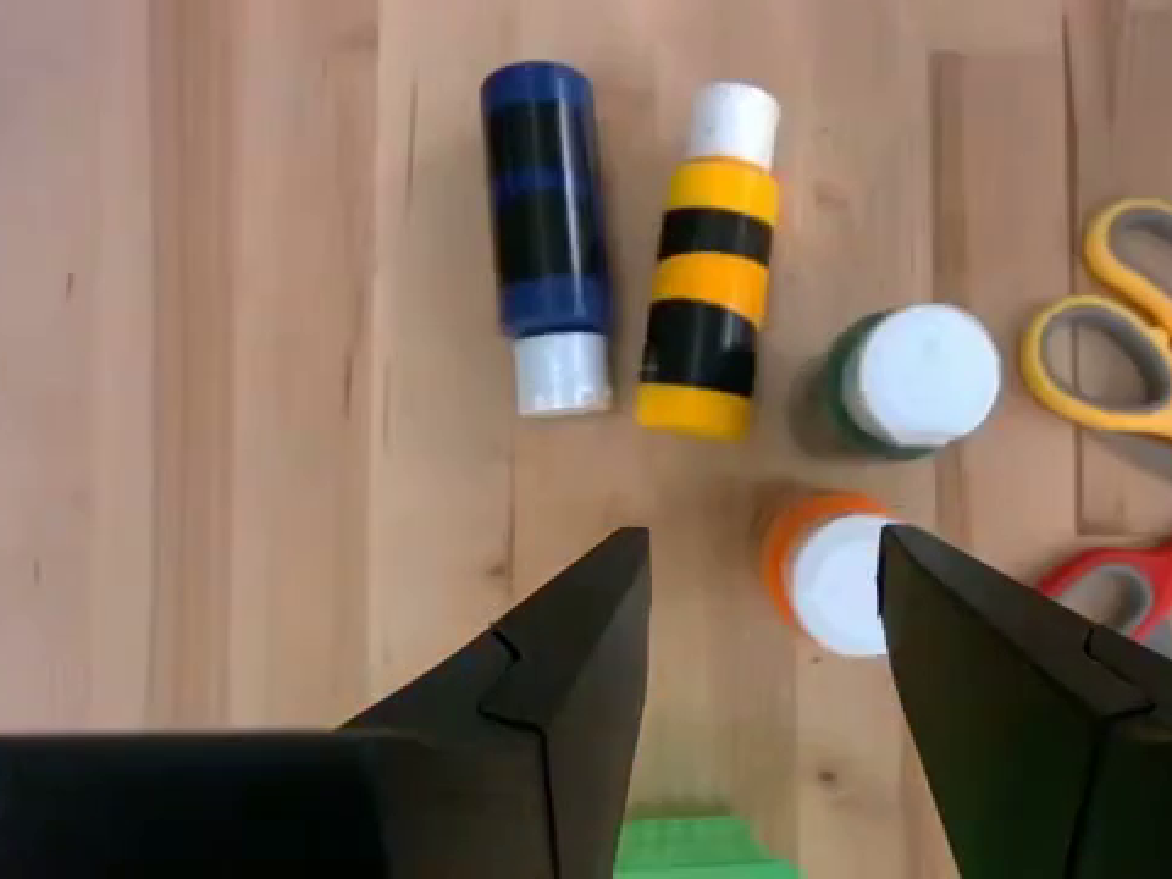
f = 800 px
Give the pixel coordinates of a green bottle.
(907, 379)
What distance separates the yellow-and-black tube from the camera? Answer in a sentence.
From the viewpoint of this photo, the yellow-and-black tube is 0.219m away.
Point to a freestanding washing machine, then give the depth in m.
I can't spot any freestanding washing machine.
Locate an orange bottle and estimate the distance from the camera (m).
(838, 575), 0.150m
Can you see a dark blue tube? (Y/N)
Y
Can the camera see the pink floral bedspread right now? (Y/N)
N
